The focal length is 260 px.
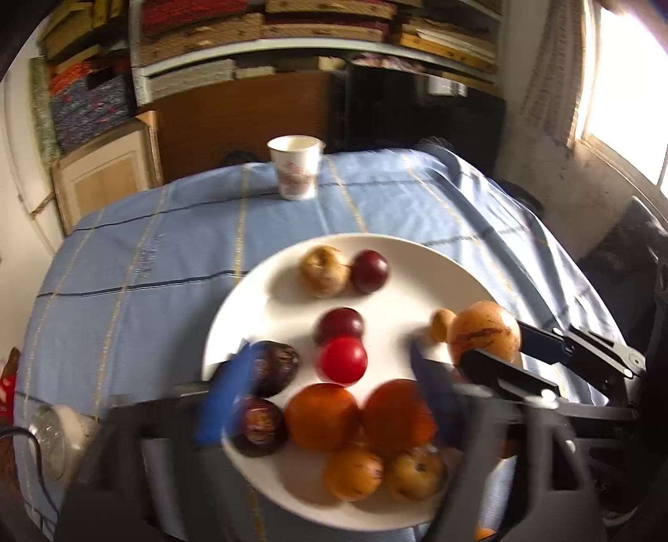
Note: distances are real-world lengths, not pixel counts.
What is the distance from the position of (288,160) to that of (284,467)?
1.103 feet

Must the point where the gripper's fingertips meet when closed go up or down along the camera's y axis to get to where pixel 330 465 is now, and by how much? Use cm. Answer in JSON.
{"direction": "down", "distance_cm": 7.3}

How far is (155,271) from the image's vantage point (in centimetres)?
26.2

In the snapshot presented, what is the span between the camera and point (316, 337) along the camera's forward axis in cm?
18.6

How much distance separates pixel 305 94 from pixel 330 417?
116.6 centimetres

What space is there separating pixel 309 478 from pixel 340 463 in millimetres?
35

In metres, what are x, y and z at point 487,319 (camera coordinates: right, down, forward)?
(0.079, 0.023, 0.110)

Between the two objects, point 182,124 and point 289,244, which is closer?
point 289,244

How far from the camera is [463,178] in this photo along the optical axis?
0.431m

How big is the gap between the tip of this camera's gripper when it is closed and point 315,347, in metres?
0.083

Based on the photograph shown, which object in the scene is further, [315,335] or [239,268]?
[239,268]

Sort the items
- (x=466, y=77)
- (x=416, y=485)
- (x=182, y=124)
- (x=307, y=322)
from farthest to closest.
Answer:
(x=466, y=77) > (x=182, y=124) > (x=307, y=322) > (x=416, y=485)

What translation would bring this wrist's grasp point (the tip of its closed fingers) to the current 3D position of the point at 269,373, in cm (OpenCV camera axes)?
(-4.1, 3.2, 3.3)

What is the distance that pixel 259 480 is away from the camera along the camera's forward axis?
0.358 feet

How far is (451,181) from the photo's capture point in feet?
1.435

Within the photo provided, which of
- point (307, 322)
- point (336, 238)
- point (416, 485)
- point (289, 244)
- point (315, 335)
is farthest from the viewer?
point (289, 244)

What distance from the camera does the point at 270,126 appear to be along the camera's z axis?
967 mm

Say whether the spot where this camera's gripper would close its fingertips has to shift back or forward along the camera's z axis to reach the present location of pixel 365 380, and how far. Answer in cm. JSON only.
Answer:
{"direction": "forward", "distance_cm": 6.2}

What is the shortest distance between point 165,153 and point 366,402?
122.7 centimetres

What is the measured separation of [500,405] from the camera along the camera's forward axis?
0.211 feet

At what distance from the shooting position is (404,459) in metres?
0.119

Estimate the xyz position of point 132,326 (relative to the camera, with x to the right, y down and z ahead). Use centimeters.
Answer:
(-20.9, 5.5, 20.8)

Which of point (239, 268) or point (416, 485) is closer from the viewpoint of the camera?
point (416, 485)

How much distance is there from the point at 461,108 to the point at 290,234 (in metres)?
1.269

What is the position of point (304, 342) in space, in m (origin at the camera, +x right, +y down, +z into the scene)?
(-0.022, 0.057, 0.210)

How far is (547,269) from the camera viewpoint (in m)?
0.283

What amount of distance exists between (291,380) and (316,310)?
0.075m
